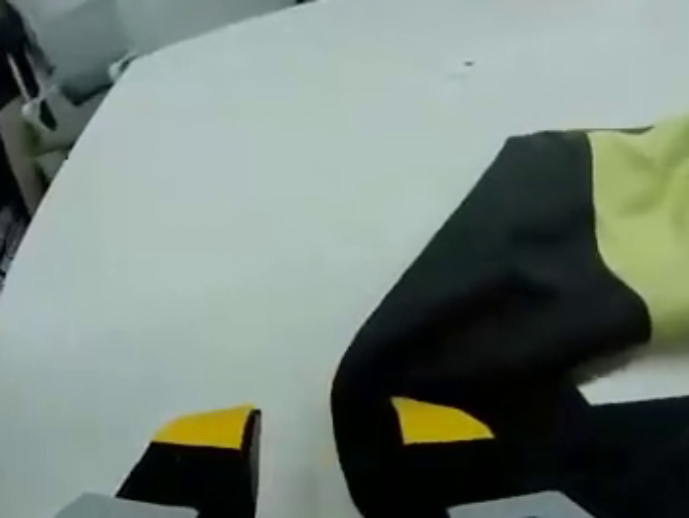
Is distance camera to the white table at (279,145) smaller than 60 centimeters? yes
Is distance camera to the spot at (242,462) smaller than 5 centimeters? no
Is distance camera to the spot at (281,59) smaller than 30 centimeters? no
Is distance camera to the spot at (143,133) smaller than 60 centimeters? yes
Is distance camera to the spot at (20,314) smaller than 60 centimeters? yes
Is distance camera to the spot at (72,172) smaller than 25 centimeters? no
